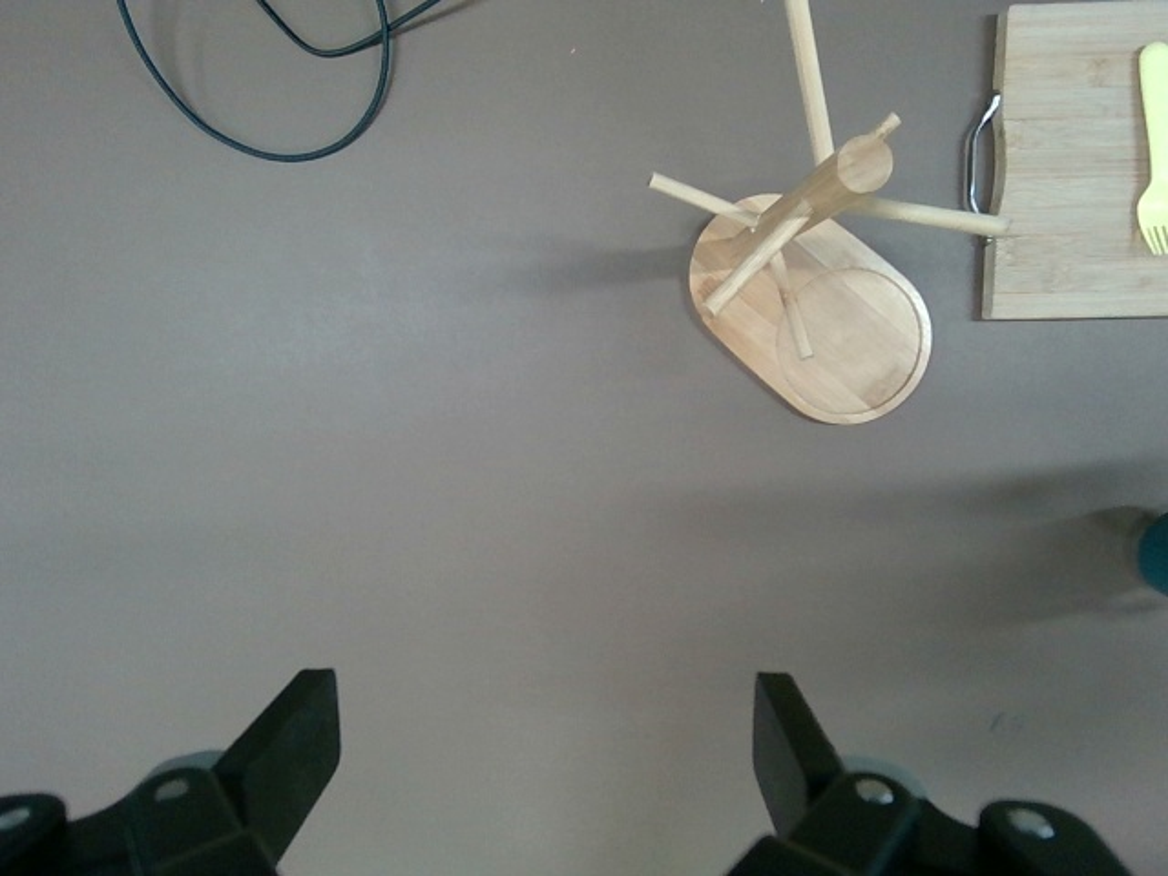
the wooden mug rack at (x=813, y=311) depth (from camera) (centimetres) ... 58.1
